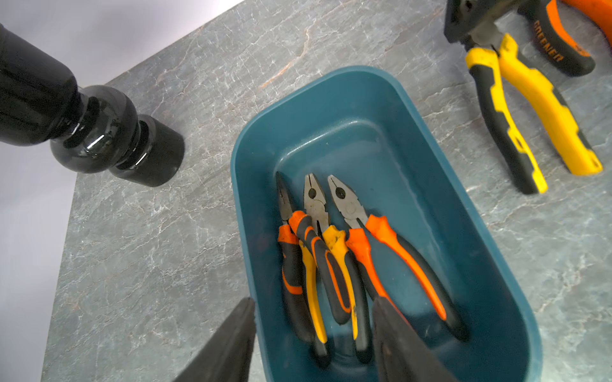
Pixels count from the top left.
In the frame, the orange pliers at (349, 206) relative to the yellow-and-black pliers at (496, 60) is on the left.
The sideways direction that takes the gripper toward the dark teal storage box at (349, 129) is right.
Pushing the dark teal storage box at (349, 129) to the yellow-and-black pliers at (496, 60) moves it, in depth from the camera, closer
